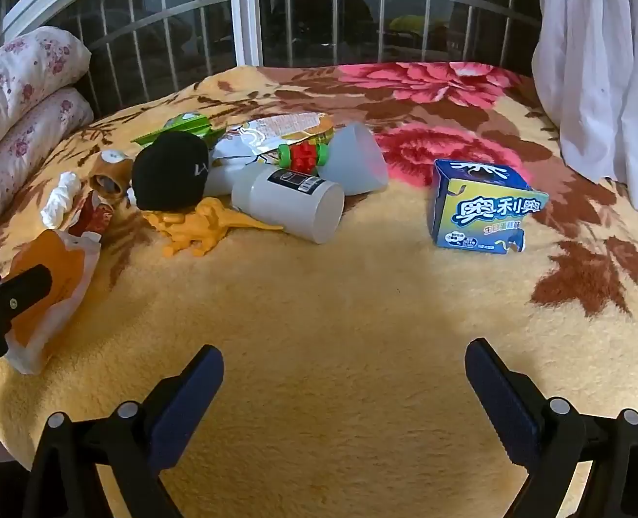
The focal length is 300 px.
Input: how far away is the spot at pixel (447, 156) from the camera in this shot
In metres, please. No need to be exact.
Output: It's about 0.30m away.
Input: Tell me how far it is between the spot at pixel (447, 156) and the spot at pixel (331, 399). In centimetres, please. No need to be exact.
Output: About 28cm apart.
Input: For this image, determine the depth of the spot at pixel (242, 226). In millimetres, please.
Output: That's 219mm.
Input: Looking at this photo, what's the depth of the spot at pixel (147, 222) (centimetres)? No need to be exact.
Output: Maybe 26cm.
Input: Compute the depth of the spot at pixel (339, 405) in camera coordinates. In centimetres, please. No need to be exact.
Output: I'd estimate 12cm.
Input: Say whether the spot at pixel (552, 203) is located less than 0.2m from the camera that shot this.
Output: Nope.
